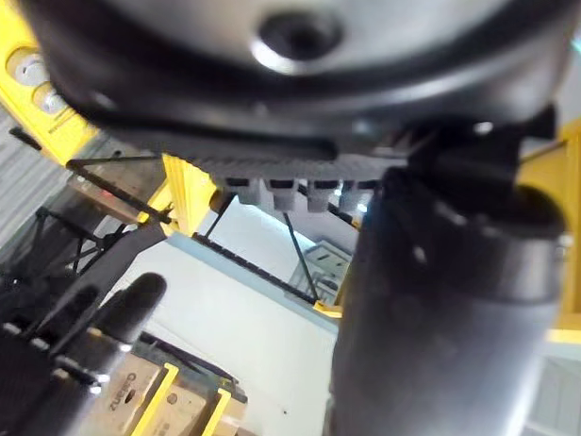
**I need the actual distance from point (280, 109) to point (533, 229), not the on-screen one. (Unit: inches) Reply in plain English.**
A string stretched from point (280, 109) to point (533, 229) would measure 1.7 inches.

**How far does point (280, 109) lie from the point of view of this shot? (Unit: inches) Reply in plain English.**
Looking through the camera, point (280, 109) is about 2.0 inches away.

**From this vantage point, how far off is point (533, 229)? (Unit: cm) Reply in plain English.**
From where the picture was taken, point (533, 229) is about 4.0 centimeters away.

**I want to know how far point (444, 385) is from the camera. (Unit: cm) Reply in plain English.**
Point (444, 385) sits 4.7 centimeters from the camera.

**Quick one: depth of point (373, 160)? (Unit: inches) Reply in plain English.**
Measured from the camera, point (373, 160) is 2.5 inches away.

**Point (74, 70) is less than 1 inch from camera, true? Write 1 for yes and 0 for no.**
0

